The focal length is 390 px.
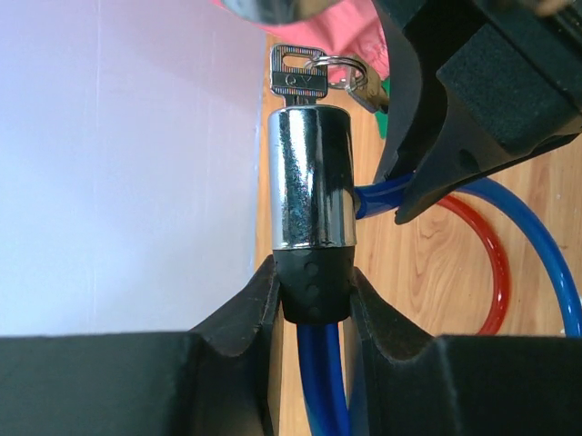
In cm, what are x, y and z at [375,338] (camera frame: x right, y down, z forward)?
(1.7, 2.4, 7.8)

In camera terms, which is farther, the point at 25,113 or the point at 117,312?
the point at 117,312

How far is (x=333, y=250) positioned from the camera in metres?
0.101

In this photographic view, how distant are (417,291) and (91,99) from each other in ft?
1.512

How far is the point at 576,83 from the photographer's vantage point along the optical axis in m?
0.058

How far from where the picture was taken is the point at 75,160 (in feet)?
1.696

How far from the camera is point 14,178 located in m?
0.485

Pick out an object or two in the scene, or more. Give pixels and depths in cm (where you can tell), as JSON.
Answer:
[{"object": "blue cable", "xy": [323, 381]}, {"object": "black collar", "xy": [316, 271], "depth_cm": 10.1}]

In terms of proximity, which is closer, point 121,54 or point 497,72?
point 497,72

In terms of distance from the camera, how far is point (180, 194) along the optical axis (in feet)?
1.949

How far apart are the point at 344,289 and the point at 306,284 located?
0.42 inches

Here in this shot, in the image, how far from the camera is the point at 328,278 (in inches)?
4.00

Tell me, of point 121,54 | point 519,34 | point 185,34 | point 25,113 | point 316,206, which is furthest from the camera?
point 185,34

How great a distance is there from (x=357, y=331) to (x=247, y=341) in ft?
0.089

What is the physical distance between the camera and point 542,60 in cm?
6.0

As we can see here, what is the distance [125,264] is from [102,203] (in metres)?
0.089

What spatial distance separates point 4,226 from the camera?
0.485m

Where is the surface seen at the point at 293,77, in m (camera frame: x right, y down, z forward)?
(0.001, -0.039, 0.111)
